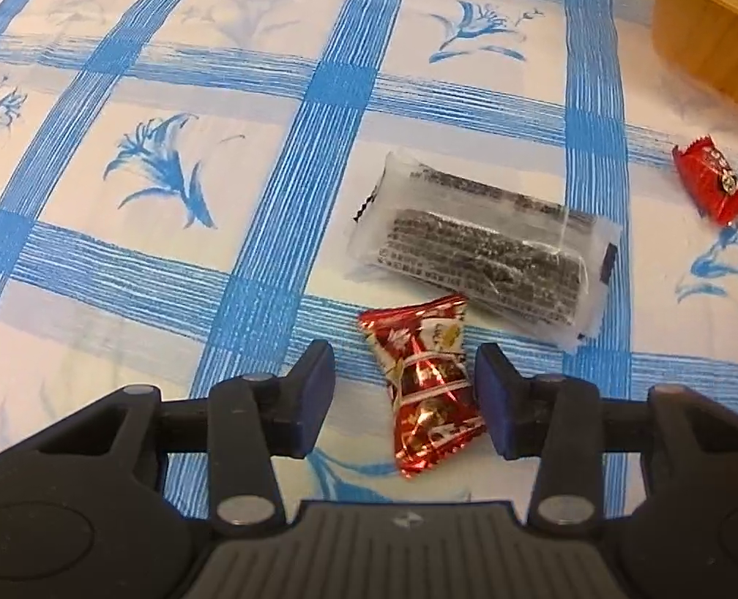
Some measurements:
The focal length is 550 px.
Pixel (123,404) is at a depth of 9.0cm.
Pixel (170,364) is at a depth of 17.7cm.
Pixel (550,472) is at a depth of 7.1cm.
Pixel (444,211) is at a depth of 17.7cm.
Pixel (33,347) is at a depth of 17.7cm.
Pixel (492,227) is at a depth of 17.4cm.
